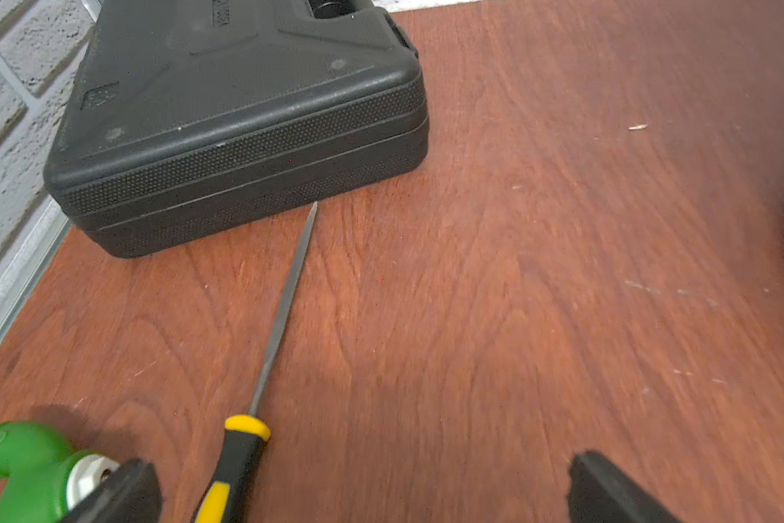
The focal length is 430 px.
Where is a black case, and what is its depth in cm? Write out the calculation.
Position in the image: (249, 98)
Endpoints: (54, 142), (401, 31)
Span in pixels = √((401 - 54)² + (142 - 31)²) = 364 px
Actual span ≈ 18.1 cm
Distance from the camera = focal length × actual span / span in pixels = 430 × 18.1 / 364 = 21.4 cm
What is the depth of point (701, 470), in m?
0.144
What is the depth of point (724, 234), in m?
0.196
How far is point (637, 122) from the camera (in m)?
0.249
